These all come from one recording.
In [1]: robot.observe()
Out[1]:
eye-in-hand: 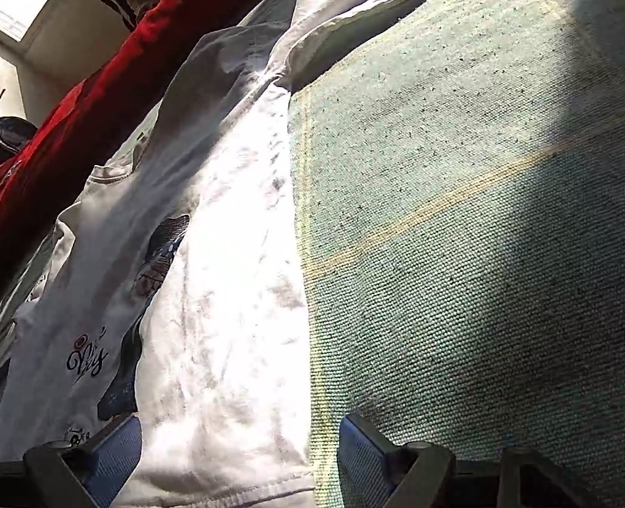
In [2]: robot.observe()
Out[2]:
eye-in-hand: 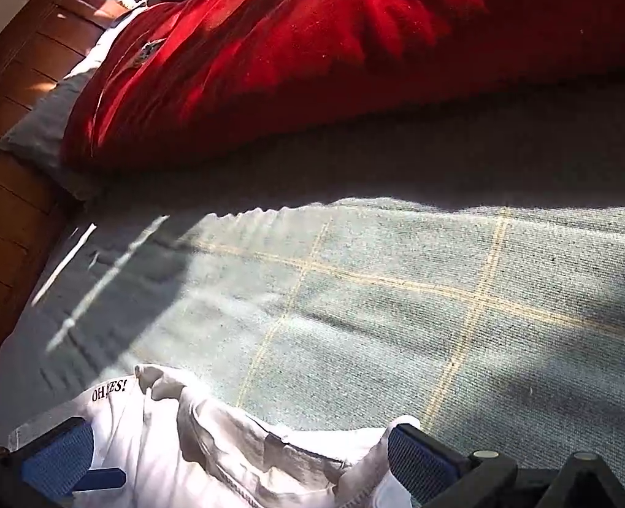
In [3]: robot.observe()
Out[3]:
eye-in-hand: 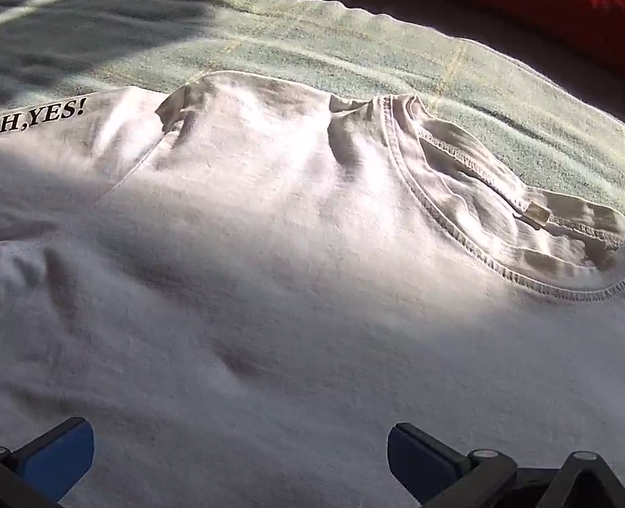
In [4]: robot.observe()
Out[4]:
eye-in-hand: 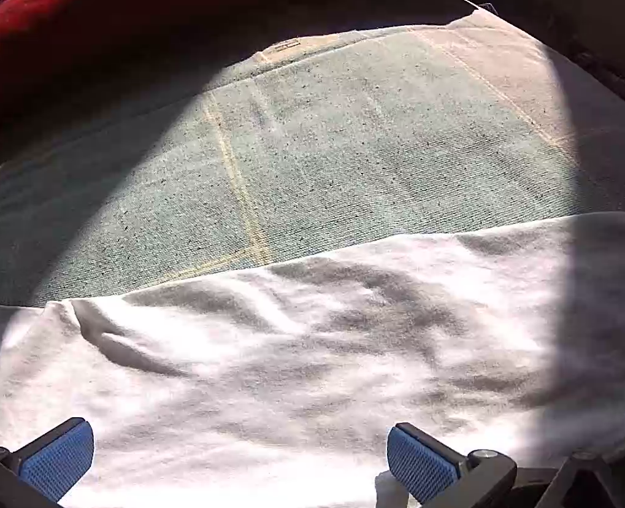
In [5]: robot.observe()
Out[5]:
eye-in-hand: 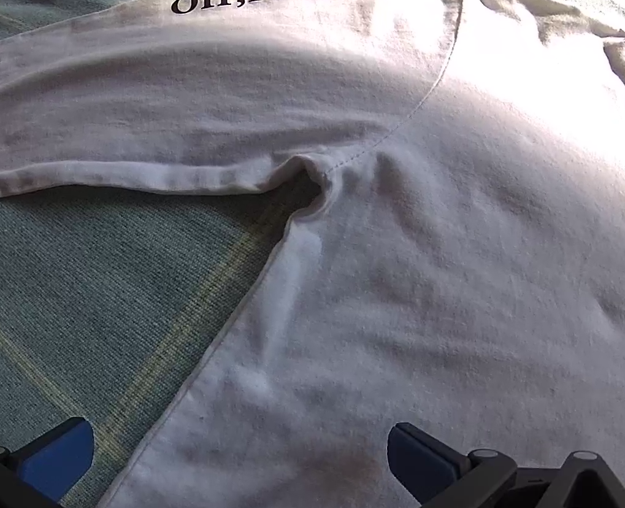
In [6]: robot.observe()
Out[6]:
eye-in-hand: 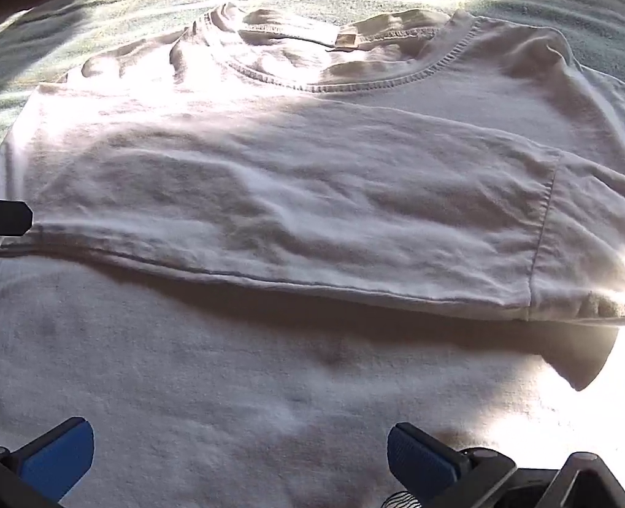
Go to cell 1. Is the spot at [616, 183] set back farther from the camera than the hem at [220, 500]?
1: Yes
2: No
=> 2: No
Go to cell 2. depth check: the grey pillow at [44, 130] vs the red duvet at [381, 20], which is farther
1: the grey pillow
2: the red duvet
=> 1: the grey pillow
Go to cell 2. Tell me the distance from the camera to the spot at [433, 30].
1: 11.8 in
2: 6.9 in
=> 1: 11.8 in
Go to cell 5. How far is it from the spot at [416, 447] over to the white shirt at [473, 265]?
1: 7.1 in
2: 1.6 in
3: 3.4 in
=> 3: 3.4 in
